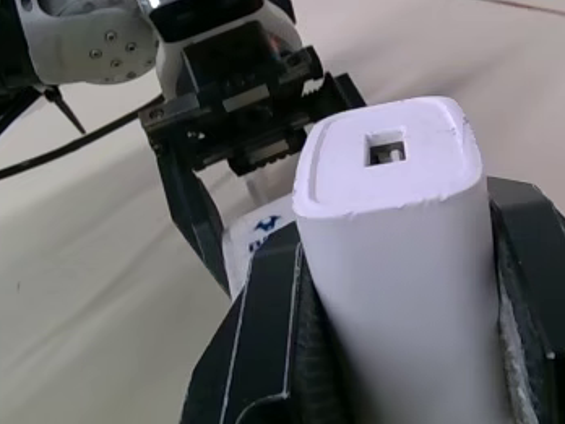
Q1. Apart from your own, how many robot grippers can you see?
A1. I can see one other gripper.

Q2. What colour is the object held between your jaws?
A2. White

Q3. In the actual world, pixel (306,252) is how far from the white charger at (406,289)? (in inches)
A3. The distance is about 0.5 in.

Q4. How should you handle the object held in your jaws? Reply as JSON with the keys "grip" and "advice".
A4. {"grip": "firm but gentle, on opposite sides", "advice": "Keep the opening in its end face clear and don't let it slip from the jaws."}

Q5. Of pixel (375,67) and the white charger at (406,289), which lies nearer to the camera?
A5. The white charger at (406,289) is nearer.

